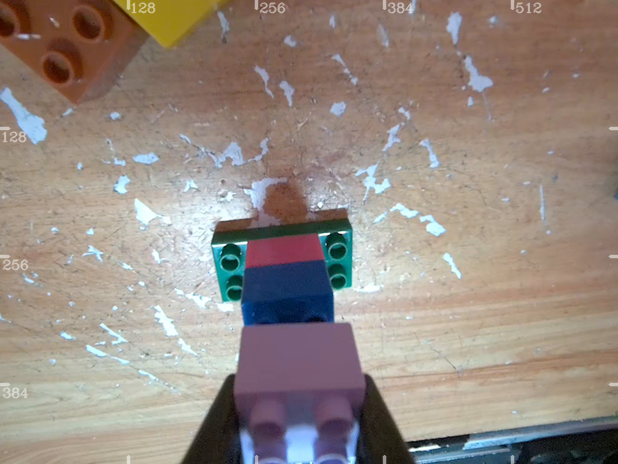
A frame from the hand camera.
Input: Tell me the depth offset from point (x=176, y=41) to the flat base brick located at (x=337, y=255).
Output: 0.047 meters
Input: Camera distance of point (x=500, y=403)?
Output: 0.235 meters
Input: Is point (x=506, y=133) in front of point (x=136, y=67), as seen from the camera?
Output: no
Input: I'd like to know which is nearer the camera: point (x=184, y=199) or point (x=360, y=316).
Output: point (x=184, y=199)
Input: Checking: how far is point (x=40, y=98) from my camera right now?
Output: 0.109 meters
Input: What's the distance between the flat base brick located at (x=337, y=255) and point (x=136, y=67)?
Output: 0.106 meters
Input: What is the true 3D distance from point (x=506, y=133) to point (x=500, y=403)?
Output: 0.186 meters
